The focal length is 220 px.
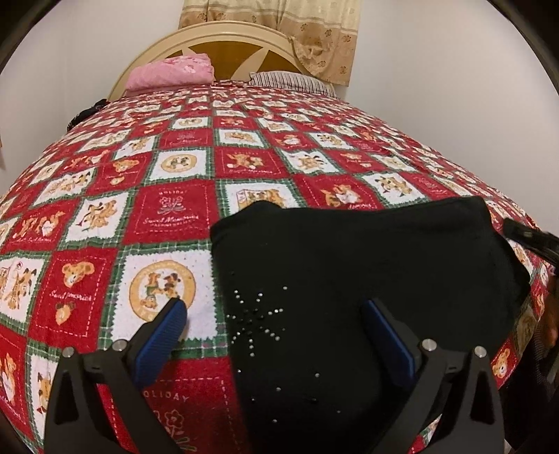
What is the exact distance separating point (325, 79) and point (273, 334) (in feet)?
6.393

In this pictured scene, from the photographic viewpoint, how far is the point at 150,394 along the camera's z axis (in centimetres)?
7.9

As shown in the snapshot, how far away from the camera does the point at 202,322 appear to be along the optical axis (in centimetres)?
12.0

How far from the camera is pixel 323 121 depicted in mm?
537

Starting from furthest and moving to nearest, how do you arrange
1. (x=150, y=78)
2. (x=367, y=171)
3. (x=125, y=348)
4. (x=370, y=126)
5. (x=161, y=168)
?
(x=150, y=78), (x=370, y=126), (x=367, y=171), (x=161, y=168), (x=125, y=348)

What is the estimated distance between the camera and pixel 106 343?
0.094 m

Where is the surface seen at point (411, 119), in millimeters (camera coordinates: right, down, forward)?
(1210, -1033, 1358)

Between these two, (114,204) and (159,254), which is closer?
(159,254)

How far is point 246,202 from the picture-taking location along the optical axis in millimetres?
215

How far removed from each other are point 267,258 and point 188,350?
0.250 ft

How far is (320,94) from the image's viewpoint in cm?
117.8

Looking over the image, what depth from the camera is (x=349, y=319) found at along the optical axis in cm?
11.3

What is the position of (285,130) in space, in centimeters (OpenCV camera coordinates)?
(2.8, -22.9, 41.0)

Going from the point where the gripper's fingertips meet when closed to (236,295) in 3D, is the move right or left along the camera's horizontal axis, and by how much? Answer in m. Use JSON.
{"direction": "left", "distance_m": 0.020}

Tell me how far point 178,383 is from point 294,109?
731 millimetres

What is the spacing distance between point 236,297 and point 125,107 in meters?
0.990

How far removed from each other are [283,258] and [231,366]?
0.242ft

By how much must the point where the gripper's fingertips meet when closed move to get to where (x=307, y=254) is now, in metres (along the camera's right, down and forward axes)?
(0.024, -0.024, 0.014)

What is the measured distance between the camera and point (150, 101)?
2.213 feet

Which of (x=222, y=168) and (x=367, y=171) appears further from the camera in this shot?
(x=367, y=171)

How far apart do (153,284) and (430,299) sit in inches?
7.95

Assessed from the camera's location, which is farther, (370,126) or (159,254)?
(370,126)

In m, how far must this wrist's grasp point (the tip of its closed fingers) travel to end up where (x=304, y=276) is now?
0.023

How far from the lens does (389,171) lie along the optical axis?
0.966 ft

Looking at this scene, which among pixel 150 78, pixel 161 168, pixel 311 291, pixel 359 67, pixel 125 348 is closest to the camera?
pixel 125 348

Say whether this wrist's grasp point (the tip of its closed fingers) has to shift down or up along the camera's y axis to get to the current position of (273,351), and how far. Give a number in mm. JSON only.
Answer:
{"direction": "down", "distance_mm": 22}

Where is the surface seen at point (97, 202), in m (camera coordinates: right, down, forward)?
(-0.209, -0.044, 0.190)
